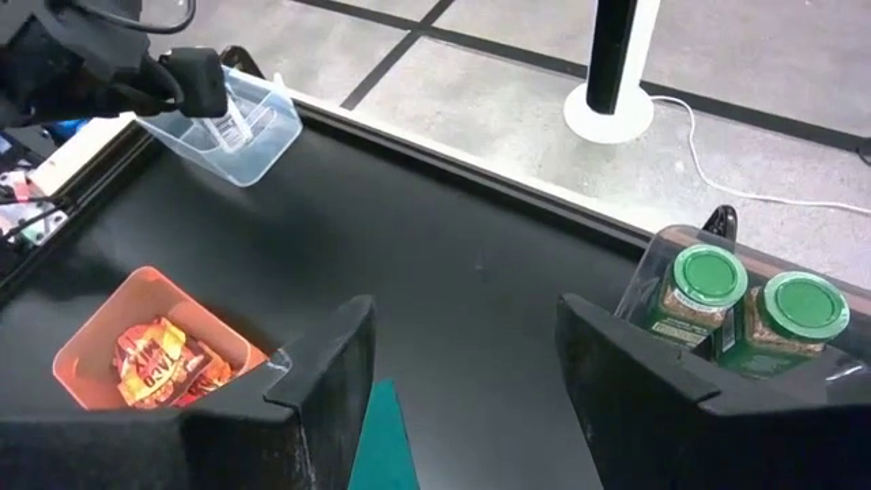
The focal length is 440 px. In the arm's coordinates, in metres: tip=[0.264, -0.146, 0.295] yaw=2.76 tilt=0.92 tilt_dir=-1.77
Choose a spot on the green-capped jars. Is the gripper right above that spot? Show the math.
Green-capped jars: pixel (708, 276)
Going straight down, the gripper lands at: (532, 449)
Offset right in the picture ≈ 0.130 m
Offset up in the picture ≈ 0.090 m
Picture right, in the arm's axes = (cos(yaw), sin(yaw)) = (cos(2.76), sin(2.76)) = (-0.928, 0.372)
Picture up, in the arm's axes = (-sin(yaw), cos(yaw)) = (-0.372, -0.928)
Move = offset right × picture right + offset up × picture up = 0.130 × (-0.928, 0.372) + 0.090 × (-0.372, -0.928) = (-0.154, -0.035) m
Target = tip + move = (0.264, -0.146) + (-0.154, -0.035) = (0.110, -0.181) m
Length of the move = √((-0.154)² + (-0.035)²) = 0.158 m
Lined up (within 0.02 m)? 0.158 ≥ 0.02, so no
